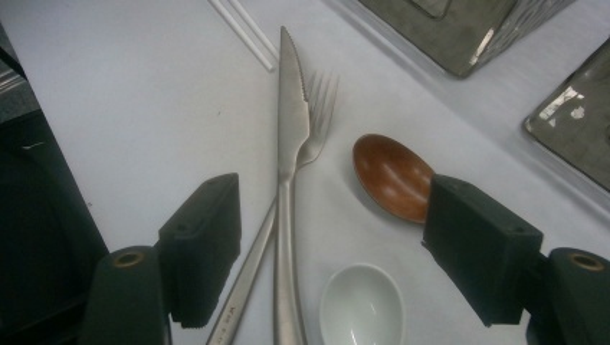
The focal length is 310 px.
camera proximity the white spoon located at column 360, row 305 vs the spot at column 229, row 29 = white spoon located at column 360, row 305
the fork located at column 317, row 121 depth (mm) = 215
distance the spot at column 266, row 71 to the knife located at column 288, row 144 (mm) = 78
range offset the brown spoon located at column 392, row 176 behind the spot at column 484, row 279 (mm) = 111
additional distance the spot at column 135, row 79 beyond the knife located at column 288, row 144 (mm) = 44
